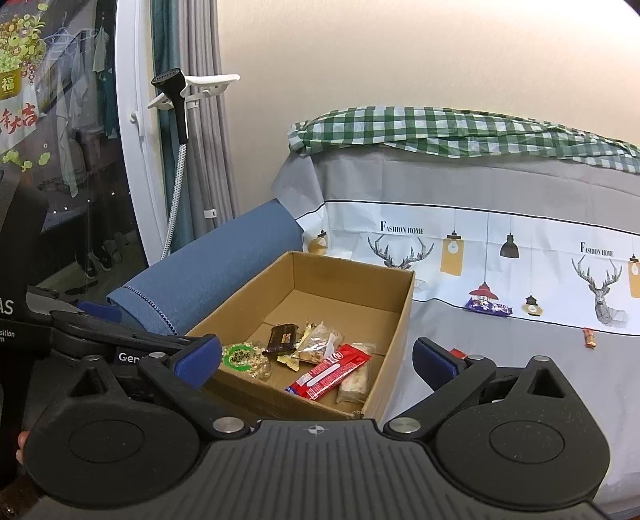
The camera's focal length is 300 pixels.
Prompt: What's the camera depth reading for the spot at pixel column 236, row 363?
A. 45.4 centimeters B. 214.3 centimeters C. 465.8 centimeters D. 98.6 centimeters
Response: A.

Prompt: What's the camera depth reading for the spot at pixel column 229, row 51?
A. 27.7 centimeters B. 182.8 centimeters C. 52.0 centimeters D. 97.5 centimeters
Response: D.

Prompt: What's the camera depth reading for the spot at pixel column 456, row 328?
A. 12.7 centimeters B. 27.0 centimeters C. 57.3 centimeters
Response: C.

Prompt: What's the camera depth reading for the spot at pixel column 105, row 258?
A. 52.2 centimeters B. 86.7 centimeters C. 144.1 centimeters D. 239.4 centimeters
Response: C.

